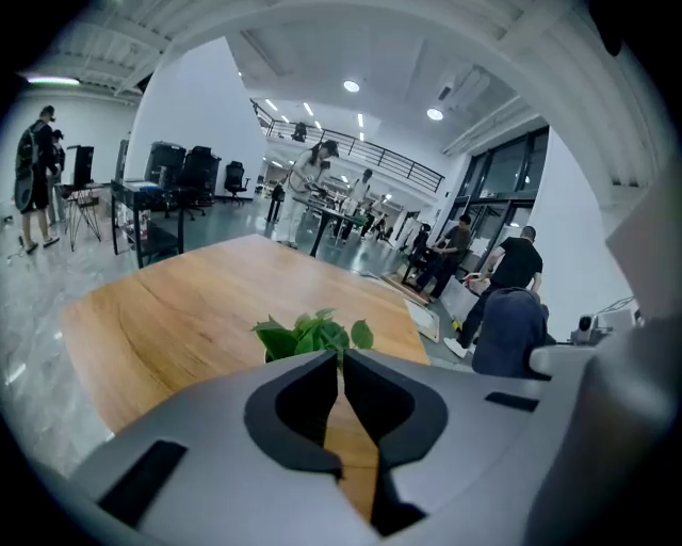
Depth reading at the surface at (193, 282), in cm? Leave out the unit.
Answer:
43.2
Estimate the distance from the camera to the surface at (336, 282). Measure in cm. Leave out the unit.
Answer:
82.4
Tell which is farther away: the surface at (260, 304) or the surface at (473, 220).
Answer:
surface at (473, 220)
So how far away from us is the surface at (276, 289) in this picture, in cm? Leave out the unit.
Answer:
58.7
